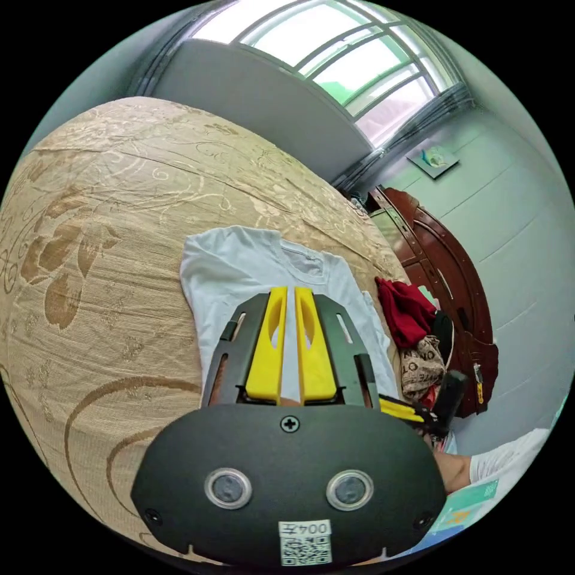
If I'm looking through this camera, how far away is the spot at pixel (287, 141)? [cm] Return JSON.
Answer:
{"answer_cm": 131.1}
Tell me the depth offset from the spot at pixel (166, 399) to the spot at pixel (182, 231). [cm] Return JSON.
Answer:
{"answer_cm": 11.2}
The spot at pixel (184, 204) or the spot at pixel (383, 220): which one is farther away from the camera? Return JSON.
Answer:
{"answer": "spot at pixel (383, 220)"}
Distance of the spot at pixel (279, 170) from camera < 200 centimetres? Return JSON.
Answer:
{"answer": true}
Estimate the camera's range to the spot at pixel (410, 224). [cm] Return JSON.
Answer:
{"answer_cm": 136.3}
